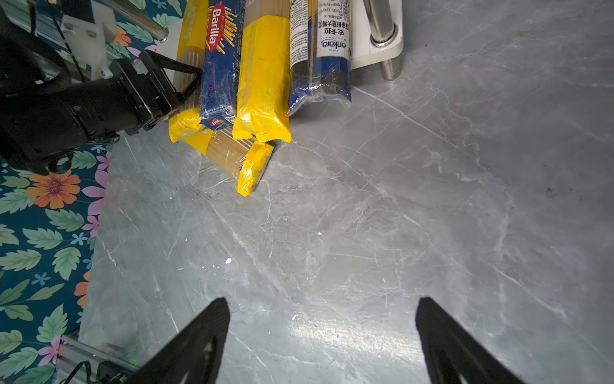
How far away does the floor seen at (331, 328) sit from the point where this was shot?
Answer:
around 27.5 cm
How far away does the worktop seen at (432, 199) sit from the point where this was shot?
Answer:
around 25.4 cm
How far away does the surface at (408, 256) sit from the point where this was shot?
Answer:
around 25.3 cm
